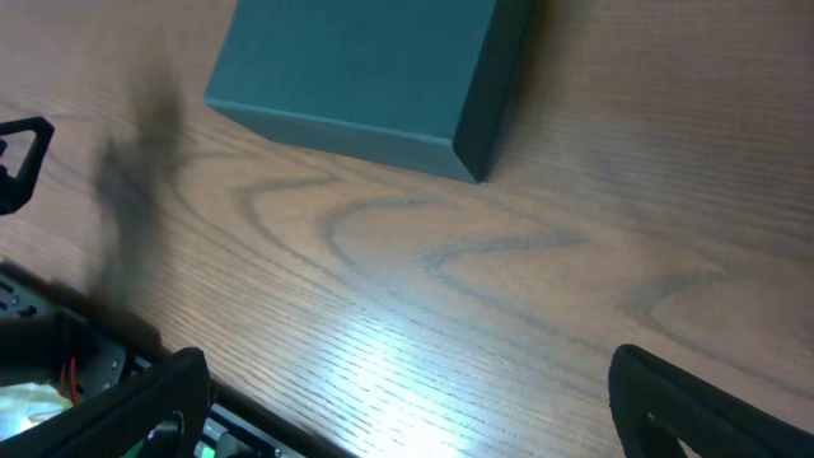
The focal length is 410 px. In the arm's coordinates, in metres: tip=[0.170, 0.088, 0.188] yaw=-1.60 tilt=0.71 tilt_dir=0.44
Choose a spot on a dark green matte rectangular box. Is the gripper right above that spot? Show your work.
Dark green matte rectangular box: at (369, 80)
Going straight down, the gripper lands at: (512, 332)
Error right in the picture: about -0.066 m
Error up in the picture: about 0.150 m
Picture right, in the arm's axes = (cos(yaw), sin(yaw)) = (cos(-1.60), sin(-1.60)) = (-0.029, -1.000)
Picture up, in the arm's axes = (-sin(yaw), cos(yaw)) = (1.000, -0.029)
Move = error right * picture right + error up * picture up = -0.066 * (-0.029, -1.000) + 0.150 * (1.000, -0.029) = (0.152, 0.062) m
Target = tip + move = (0.170, 0.088) + (0.152, 0.062) = (0.322, 0.150) m
Length of the move = sqrt(0.152^2 + 0.062^2) = 0.164 m
Lined up (within 0.02 m)? 0.164 >= 0.02, so no
